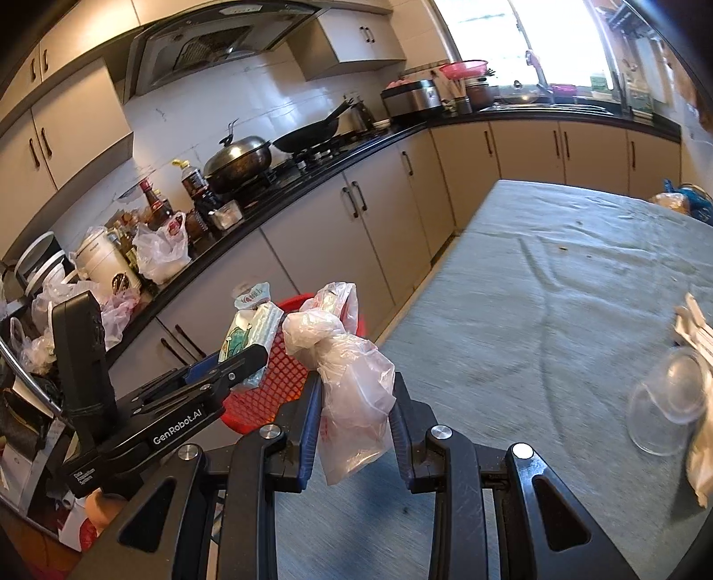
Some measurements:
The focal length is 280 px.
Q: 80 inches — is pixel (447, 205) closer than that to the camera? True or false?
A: true
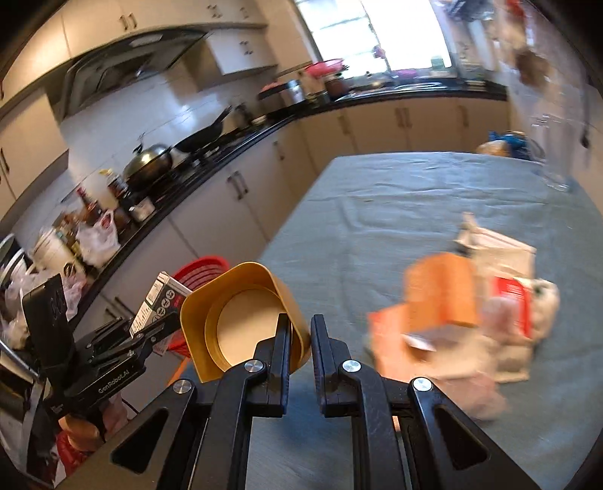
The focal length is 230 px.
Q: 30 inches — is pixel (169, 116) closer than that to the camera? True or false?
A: false
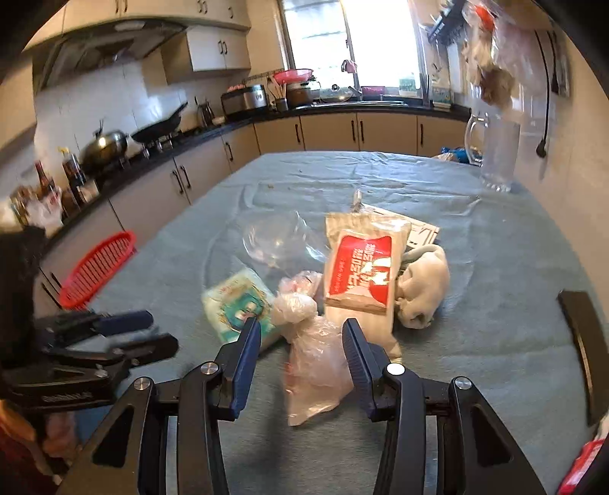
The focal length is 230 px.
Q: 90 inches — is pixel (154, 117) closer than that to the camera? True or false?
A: true
